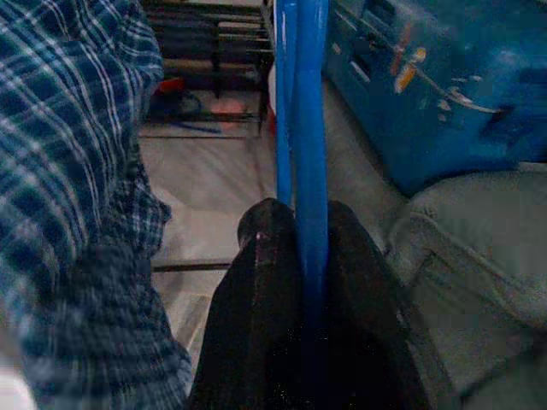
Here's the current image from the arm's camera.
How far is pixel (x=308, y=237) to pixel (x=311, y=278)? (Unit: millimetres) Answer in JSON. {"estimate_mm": 8}
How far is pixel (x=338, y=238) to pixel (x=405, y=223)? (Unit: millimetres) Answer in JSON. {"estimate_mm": 369}
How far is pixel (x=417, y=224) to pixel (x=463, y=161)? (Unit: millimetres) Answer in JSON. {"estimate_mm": 95}
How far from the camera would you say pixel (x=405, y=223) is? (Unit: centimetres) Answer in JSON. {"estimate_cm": 40.9}
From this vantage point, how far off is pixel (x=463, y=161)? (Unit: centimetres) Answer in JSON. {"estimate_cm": 40.3}
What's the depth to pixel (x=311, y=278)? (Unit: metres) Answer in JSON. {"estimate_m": 0.067}
